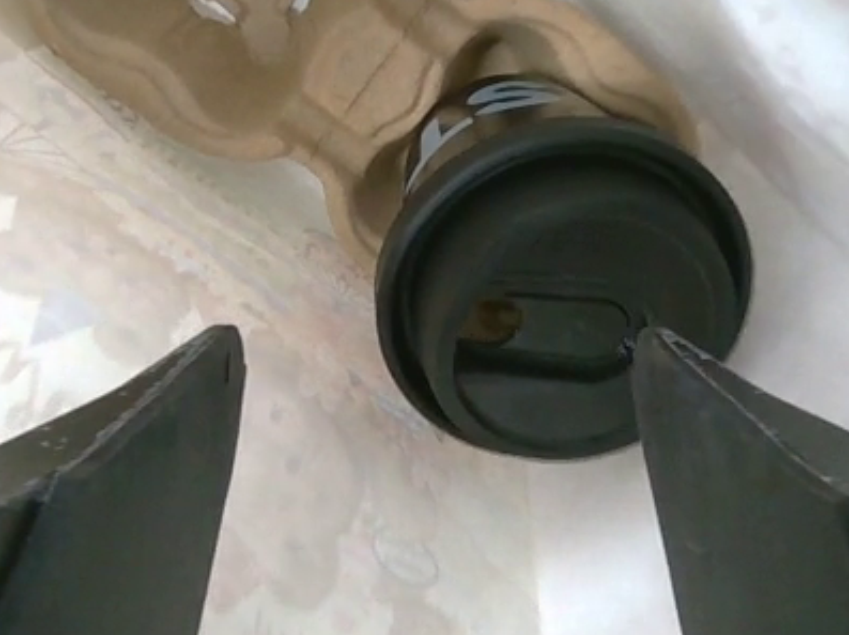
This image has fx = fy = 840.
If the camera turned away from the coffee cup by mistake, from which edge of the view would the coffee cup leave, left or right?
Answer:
right
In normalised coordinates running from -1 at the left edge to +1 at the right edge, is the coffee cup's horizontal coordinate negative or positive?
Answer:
positive
